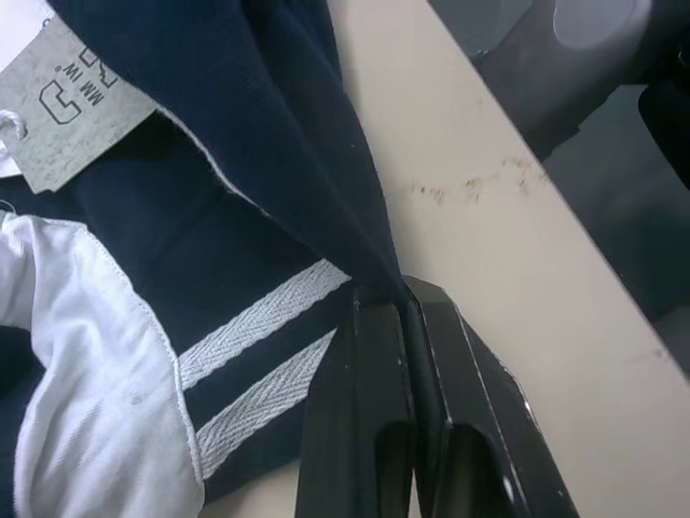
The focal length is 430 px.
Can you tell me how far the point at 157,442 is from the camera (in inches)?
4.11

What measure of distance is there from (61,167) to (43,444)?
0.077 meters

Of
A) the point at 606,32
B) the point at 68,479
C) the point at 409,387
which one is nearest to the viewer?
the point at 409,387

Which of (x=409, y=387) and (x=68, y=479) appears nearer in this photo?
(x=409, y=387)

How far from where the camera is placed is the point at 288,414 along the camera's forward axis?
9.9 centimetres

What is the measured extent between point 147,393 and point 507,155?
0.126 meters

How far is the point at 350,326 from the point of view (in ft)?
0.233

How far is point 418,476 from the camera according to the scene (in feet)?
0.207

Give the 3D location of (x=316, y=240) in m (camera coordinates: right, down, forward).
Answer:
(-0.006, -0.004, 0.091)

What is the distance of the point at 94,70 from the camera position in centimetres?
12.6

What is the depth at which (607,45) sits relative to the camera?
0.828 feet

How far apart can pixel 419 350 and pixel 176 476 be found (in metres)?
0.074

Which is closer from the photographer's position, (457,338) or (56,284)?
(457,338)

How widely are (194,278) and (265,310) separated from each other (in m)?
0.023

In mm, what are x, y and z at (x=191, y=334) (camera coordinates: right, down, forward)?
(-41, 20, 113)

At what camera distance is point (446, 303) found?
0.259ft

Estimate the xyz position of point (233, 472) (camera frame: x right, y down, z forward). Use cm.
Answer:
(-2.7, 5.1, 10.1)

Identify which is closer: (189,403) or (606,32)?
(189,403)

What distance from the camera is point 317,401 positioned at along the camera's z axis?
62 millimetres

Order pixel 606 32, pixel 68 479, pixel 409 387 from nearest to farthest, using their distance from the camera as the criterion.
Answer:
1. pixel 409 387
2. pixel 68 479
3. pixel 606 32

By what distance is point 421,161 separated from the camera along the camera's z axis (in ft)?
0.450

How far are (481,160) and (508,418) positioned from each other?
9.5 cm

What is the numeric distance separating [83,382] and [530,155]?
14.7 cm
